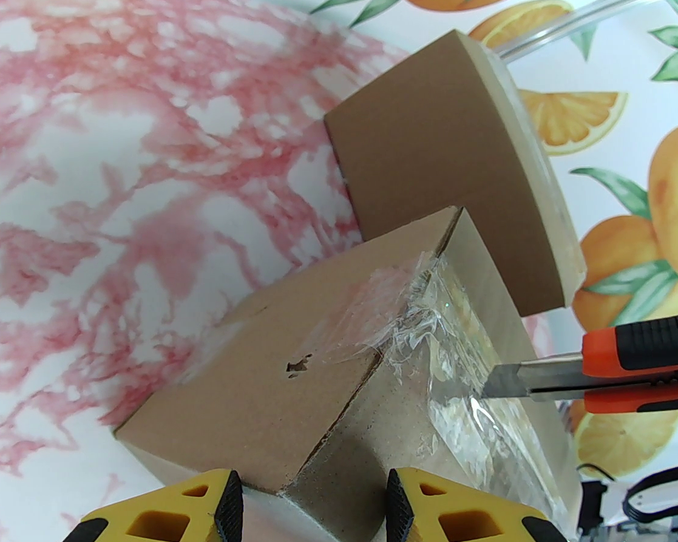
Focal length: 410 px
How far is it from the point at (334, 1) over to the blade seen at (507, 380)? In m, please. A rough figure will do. 0.51
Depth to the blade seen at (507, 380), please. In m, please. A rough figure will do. 0.12
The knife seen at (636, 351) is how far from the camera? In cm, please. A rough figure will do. 8
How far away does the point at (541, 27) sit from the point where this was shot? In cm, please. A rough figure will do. 61
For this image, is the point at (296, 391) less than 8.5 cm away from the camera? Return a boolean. False
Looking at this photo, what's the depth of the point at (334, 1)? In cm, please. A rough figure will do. 45
